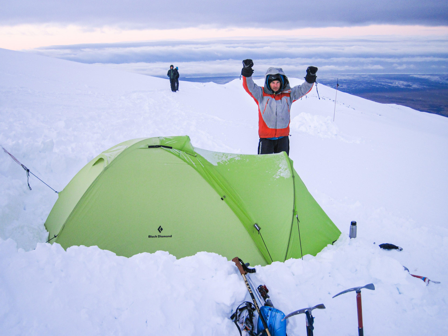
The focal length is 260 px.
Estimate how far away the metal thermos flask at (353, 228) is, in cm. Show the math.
Opposite edges: (353, 220), (352, 237)
True size ≈ 24.3 cm
Size in the image = sqrt((353 - 352)^2 + (237 - 220)^2) = 17 px
Distance from the camera = focal length * true size / size in the image = 260 * 24.3 / 17 = 371.6 cm
